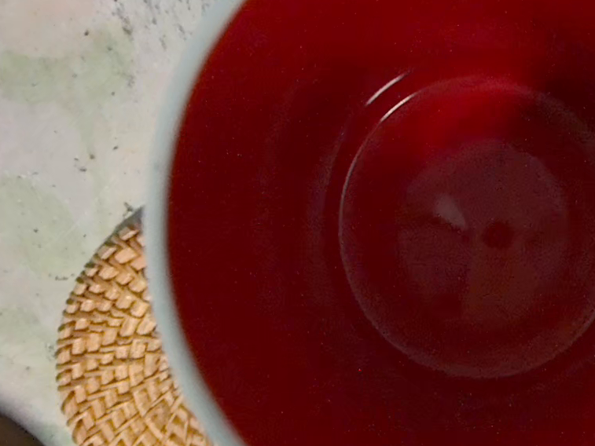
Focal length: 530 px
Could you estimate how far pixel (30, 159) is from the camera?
~209 millimeters.
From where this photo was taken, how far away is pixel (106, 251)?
~194 millimeters.
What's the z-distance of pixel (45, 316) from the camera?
~214 millimeters.
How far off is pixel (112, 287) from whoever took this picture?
~196 millimeters.
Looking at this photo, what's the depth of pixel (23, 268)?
~215 millimeters.
